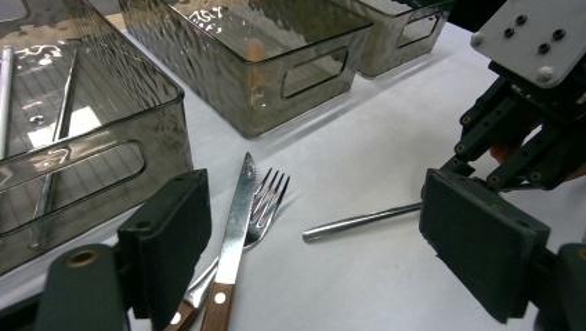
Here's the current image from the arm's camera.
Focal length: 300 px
From this vantage point, how far off is the handle at x=360, y=222 in centimetres? Answer: 21.9
What distance is there between the handle at x=360, y=222 and the wooden-handled knife at x=232, y=242 in centimetres? Answer: 9.2
How far is the fork at x=260, y=207 away from pixel x=344, y=24 in centimetres? Answer: 21.4
I'm wondering how far pixel x=389, y=181 is from pixel x=523, y=59. [centimetres] Answer: 12.8
What is the distance between the camera and the wooden-handled knife at x=232, y=242 in centimetres? Answer: 19.7
Compared to pixel x=524, y=262, how much farther from the lens is the fork at x=260, y=207 in centimetres? Answer: 16.0
Which is the more distant of pixel x=344, y=24 and pixel x=339, y=166? Answer: pixel x=344, y=24
please estimate depth for pixel x=389, y=181
[centimetres] Answer: 25.7
